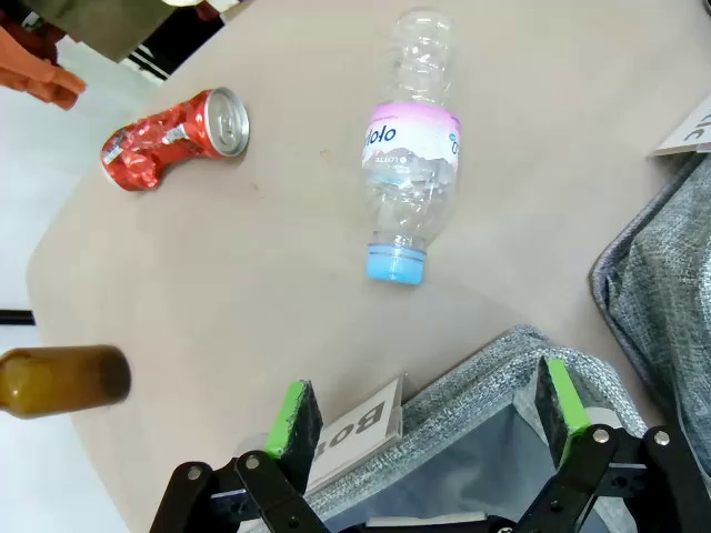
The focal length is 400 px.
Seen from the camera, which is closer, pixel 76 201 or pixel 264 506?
pixel 264 506

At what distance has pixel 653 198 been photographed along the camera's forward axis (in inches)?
8.26

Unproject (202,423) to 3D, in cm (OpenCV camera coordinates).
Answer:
(-11.8, 11.6, 28.0)

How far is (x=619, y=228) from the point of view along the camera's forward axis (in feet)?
0.71

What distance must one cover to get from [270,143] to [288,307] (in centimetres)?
12.3

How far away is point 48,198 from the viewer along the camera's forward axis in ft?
3.01

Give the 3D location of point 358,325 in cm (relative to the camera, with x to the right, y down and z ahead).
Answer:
(0.2, 3.4, 25.6)

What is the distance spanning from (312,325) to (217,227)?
0.353 feet

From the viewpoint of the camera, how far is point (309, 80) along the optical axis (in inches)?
11.23

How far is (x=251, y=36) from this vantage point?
1.010 ft

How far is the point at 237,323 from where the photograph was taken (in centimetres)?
28.0

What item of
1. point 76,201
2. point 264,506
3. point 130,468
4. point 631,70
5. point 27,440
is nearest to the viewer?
point 264,506

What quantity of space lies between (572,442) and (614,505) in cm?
17.4

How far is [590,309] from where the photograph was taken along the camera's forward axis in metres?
0.22

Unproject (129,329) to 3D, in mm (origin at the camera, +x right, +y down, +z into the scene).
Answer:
(-195, 49, 309)

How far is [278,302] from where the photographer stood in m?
0.27

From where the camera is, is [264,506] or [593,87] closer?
[264,506]

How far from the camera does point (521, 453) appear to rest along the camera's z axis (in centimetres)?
21.2

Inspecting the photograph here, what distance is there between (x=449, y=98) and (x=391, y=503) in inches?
10.70

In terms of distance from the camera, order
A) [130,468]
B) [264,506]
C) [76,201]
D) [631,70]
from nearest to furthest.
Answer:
[264,506]
[631,70]
[130,468]
[76,201]

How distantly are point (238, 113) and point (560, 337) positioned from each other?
0.27 meters

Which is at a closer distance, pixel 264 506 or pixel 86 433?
pixel 264 506

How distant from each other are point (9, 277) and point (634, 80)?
121.0 centimetres
